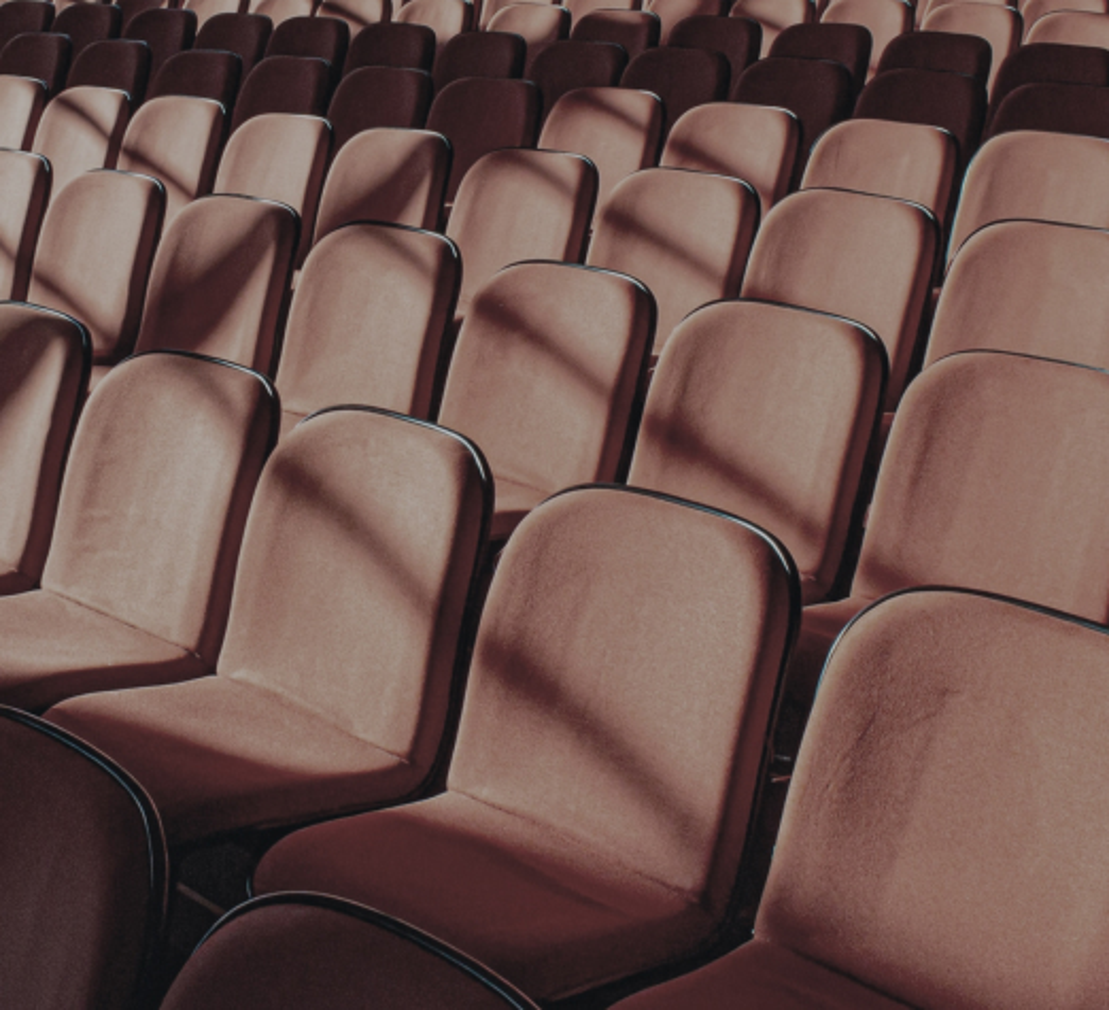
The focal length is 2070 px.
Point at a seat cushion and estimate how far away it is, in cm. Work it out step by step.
Location: (493, 891)
Opposite edges: (277, 845), (697, 943)
Size in pixels = sqrt((697 - 277)^2 + (943 - 845)^2) = 431 px
Actual size ≈ 53.0 cm
Distance = focal length * actual size / size in pixels = 2070 * 53.0 / 431 = 254.5 cm
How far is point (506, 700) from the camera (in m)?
2.77
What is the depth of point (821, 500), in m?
3.27
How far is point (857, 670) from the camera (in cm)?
246.0
